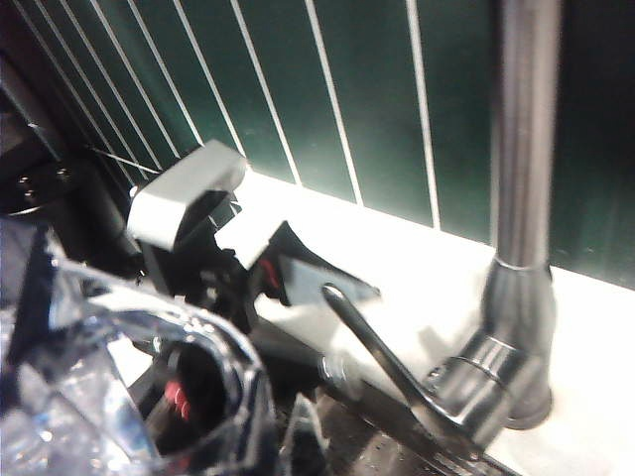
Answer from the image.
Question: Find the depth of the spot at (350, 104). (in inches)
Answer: 13.2 in

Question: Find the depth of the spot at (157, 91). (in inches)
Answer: 20.8 in

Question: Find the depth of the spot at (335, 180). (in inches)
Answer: 16.2 in

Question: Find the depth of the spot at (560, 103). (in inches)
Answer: 6.2 in

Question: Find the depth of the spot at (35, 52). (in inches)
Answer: 28.0 in

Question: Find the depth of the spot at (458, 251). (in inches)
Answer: 14.0 in

